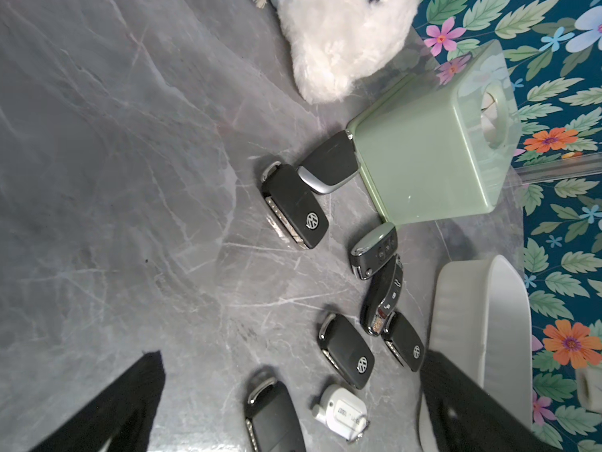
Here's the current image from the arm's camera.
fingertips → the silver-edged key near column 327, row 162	0.167 metres
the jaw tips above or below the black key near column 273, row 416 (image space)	above
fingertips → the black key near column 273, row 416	0.111 metres
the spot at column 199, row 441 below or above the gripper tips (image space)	below
